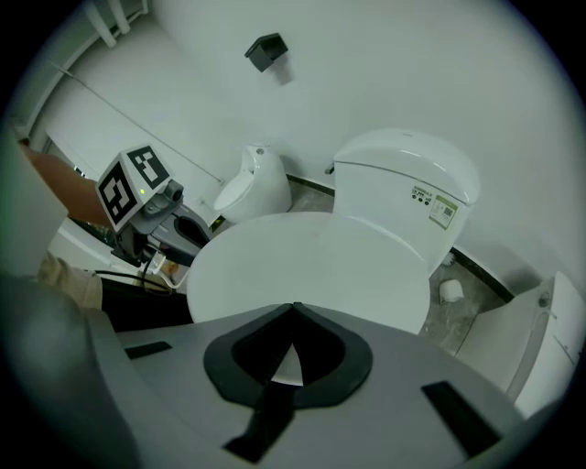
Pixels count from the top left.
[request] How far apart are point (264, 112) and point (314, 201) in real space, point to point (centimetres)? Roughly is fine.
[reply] 83 centimetres
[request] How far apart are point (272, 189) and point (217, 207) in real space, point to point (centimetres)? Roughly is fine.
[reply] 46 centimetres
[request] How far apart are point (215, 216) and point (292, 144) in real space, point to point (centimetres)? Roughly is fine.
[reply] 130 centimetres
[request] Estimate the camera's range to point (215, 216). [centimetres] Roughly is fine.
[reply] 164 centimetres
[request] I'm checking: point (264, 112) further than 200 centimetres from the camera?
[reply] No
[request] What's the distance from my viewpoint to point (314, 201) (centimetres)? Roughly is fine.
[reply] 119 centimetres
